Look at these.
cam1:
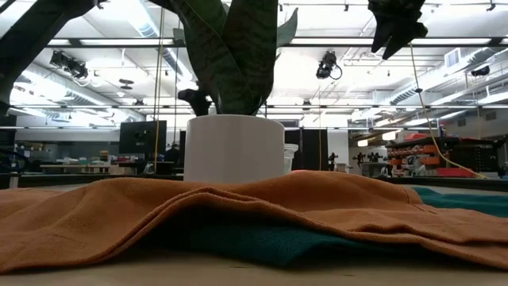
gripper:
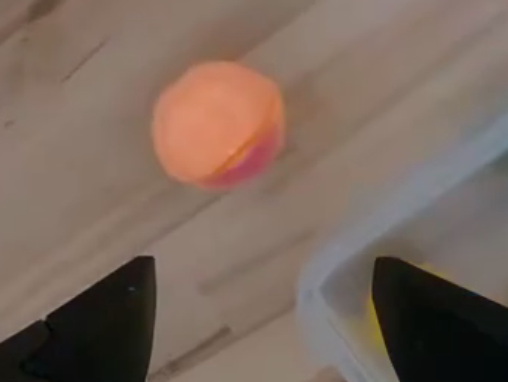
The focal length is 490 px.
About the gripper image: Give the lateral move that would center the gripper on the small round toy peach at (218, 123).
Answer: 1.2 centimetres to the left
